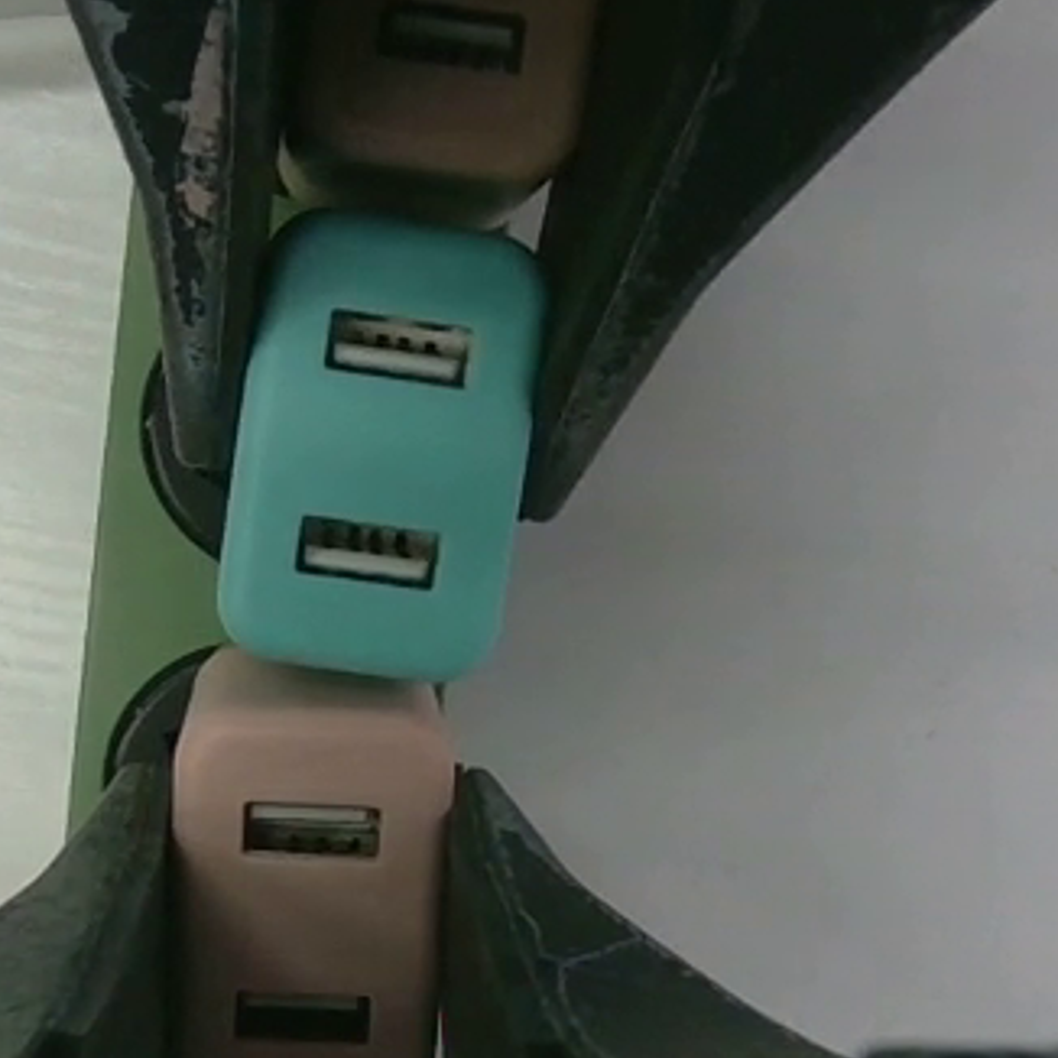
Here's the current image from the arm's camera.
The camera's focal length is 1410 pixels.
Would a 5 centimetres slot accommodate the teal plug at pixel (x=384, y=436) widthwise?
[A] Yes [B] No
[A] Yes
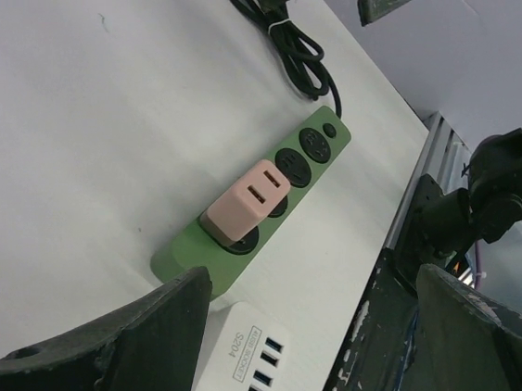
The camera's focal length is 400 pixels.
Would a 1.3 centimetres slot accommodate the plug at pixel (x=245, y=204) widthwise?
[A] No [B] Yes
[A] No
